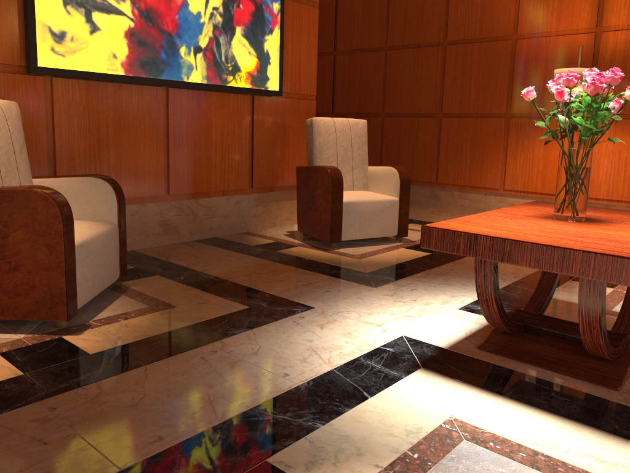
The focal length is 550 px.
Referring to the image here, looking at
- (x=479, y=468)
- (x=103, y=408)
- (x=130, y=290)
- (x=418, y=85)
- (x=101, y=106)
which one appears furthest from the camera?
(x=418, y=85)

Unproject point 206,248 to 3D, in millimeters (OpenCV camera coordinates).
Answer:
(-778, 242, 3908)

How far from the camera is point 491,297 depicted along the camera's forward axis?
2014 mm

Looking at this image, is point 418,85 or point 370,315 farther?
point 418,85

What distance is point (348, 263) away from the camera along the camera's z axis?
3.58 metres

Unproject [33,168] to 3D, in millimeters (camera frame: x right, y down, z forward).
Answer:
(-1648, -270, 3192)

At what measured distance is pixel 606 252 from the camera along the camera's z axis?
160 cm

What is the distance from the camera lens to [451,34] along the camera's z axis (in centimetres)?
609

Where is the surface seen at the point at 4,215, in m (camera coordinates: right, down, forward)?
(-1.25, 0.00, 2.20)

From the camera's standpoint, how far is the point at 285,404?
68.2 inches

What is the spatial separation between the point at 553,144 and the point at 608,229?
150 inches

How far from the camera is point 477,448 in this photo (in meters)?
1.52

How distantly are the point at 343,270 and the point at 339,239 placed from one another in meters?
0.63

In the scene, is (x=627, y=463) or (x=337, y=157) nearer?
(x=627, y=463)

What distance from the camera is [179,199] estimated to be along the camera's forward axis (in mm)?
4001

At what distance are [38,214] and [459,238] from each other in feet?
5.39

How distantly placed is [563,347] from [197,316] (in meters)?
1.56

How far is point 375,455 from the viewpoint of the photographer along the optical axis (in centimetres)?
147

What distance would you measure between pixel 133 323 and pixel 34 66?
5.45ft

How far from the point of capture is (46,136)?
3.24 m

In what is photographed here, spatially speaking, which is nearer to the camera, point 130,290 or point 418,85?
point 130,290

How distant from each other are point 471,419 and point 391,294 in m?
1.28

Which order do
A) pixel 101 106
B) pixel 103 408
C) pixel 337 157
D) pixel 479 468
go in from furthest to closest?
pixel 337 157, pixel 101 106, pixel 103 408, pixel 479 468
